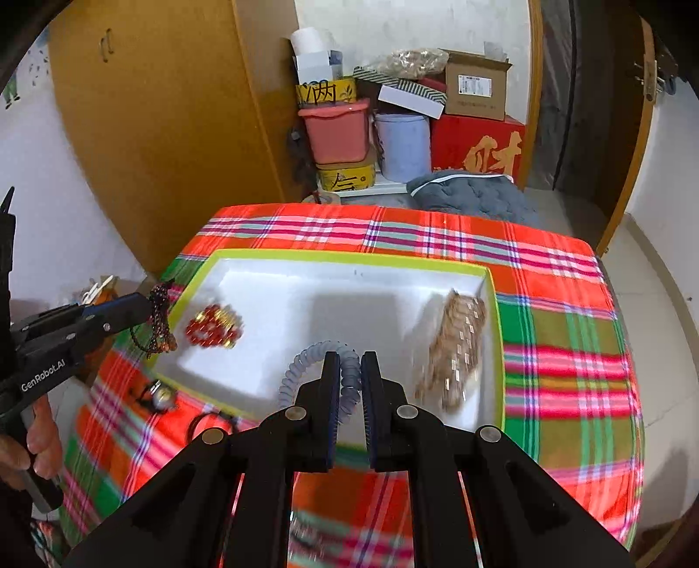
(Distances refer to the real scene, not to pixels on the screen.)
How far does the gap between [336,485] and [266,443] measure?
0.118 m

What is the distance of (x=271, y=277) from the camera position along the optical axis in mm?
272

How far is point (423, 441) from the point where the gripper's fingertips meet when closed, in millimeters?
67

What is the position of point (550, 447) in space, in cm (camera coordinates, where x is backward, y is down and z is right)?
(-13.1, 11.3, 15.0)

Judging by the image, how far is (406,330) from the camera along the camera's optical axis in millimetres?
215

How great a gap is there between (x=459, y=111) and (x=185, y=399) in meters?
1.062

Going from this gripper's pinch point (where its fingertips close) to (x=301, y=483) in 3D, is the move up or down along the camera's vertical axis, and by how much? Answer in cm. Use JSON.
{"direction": "down", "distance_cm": 9.3}

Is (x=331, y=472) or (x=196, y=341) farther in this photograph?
(x=196, y=341)

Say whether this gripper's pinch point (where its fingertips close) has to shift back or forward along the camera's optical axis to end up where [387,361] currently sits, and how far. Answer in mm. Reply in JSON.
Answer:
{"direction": "forward", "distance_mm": 70}

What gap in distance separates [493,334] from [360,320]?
109 millimetres

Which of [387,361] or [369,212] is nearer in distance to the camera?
[387,361]

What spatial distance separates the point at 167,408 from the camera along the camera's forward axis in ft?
0.590

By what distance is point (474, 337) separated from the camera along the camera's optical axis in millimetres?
153

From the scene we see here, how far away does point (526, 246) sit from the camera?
0.854 ft

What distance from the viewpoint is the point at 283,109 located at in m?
0.636

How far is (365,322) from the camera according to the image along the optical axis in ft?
0.735

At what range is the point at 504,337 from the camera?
198 mm

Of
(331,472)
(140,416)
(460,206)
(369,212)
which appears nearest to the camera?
(331,472)

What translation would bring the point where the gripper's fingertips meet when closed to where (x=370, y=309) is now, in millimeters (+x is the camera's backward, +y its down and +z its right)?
(-103, -23, 18)

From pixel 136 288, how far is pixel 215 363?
113.4cm

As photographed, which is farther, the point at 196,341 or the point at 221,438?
the point at 196,341

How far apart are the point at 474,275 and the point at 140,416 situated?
34.0 centimetres

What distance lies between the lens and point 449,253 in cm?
26.9

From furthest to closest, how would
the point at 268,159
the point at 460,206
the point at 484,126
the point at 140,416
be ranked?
1. the point at 484,126
2. the point at 460,206
3. the point at 268,159
4. the point at 140,416

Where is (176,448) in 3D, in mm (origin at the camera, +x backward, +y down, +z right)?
(-164, 130, -144)

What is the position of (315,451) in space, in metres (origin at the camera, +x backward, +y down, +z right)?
(-0.066, 0.044, -0.009)

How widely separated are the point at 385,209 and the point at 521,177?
1.028m
